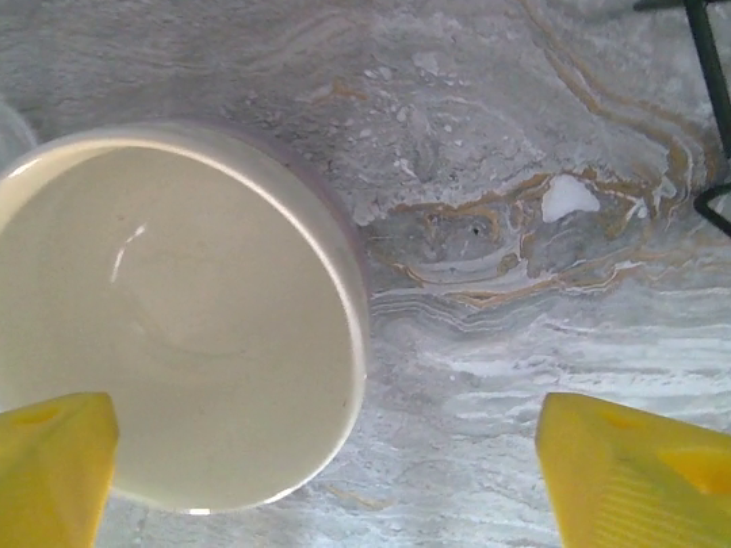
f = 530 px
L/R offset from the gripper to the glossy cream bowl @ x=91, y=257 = 3.1 inches to the left.
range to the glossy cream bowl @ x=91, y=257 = 7.1 inches.
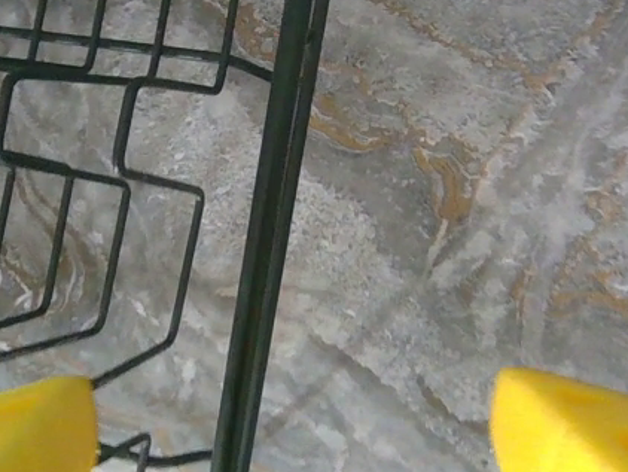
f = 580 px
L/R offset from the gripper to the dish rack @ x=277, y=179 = 0.1 inches to the left.
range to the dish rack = 4.2 inches.
